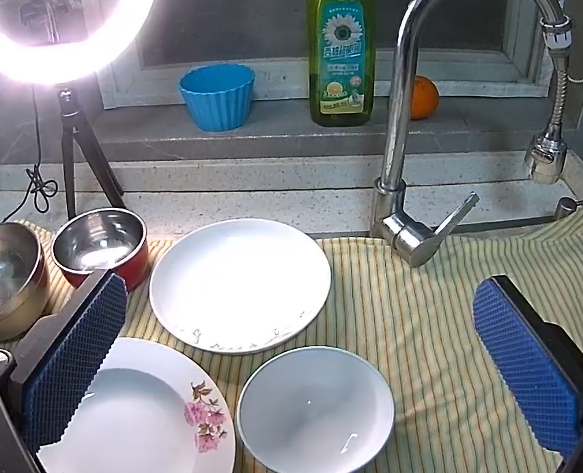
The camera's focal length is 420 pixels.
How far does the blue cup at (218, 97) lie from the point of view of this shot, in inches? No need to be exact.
The camera is 21 in from the blue cup at (218, 97).
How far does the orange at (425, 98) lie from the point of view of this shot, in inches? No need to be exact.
The camera is 22 in from the orange at (425, 98).
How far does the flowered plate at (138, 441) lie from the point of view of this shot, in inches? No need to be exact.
The camera is 12 in from the flowered plate at (138, 441).
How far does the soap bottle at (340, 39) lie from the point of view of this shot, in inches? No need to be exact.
The camera is 19 in from the soap bottle at (340, 39).
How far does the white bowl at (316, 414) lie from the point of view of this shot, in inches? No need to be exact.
The camera is 13 in from the white bowl at (316, 414).
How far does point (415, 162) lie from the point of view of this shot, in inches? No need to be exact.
The camera is 23 in from point (415, 162).
